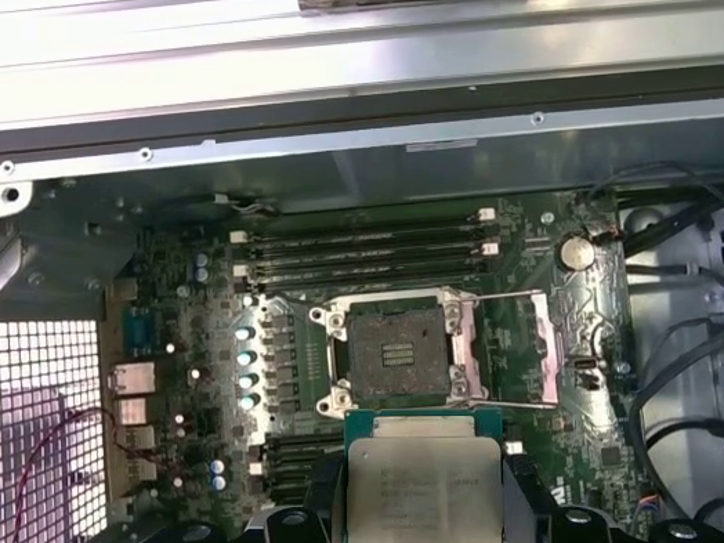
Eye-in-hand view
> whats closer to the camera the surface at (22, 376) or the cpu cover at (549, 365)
the surface at (22, 376)
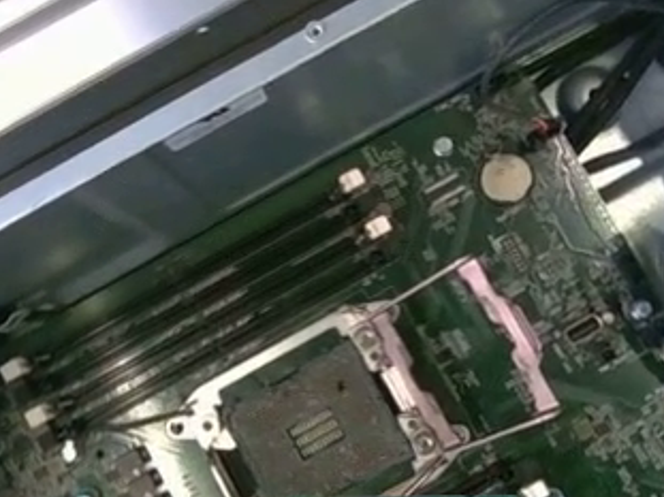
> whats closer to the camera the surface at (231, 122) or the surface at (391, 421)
the surface at (231, 122)
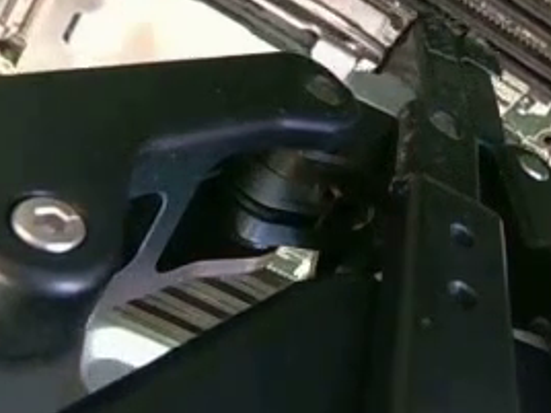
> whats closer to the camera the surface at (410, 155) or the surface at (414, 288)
the surface at (414, 288)
